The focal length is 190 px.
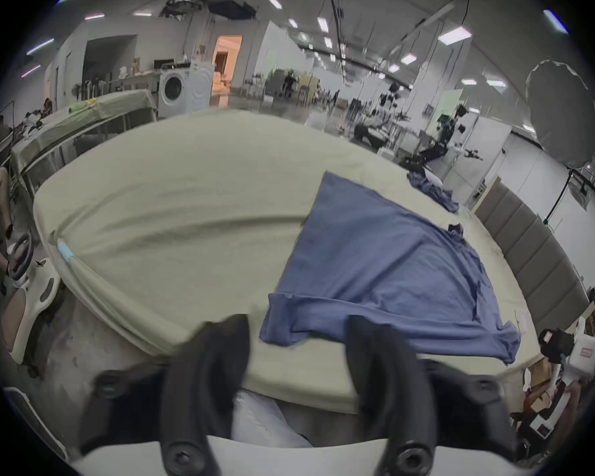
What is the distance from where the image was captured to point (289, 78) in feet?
16.430

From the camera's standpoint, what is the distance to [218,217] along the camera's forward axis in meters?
0.273

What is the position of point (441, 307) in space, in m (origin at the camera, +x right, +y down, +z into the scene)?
(0.267, 0.131, 0.268)

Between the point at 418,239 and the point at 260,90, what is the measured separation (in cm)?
697.0

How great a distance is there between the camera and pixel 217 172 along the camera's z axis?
36.4 centimetres

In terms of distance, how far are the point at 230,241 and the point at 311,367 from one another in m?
0.189

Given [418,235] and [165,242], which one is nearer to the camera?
[165,242]

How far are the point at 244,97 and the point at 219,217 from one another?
6601 millimetres

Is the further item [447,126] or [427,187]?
[447,126]

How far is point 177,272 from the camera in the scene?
19.3 cm

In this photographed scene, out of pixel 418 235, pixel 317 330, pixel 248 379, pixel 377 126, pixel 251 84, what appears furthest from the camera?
pixel 251 84

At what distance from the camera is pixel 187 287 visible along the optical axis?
7.32 inches

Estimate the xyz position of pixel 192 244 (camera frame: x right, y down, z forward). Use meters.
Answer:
(-0.140, 0.009, 0.227)

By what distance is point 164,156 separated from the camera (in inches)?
14.41

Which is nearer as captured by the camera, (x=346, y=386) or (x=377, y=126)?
(x=346, y=386)

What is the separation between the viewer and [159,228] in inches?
8.79

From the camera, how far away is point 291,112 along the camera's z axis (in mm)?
4185

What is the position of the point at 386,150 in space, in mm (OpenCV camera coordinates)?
(1679, -1649, 3051)

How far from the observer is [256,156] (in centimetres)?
47.2

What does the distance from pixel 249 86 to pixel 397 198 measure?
6.944 meters

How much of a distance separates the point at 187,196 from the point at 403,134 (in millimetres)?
4609

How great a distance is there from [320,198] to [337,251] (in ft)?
0.496

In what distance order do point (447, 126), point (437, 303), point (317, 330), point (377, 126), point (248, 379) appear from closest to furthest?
point (248, 379) < point (317, 330) < point (437, 303) < point (447, 126) < point (377, 126)
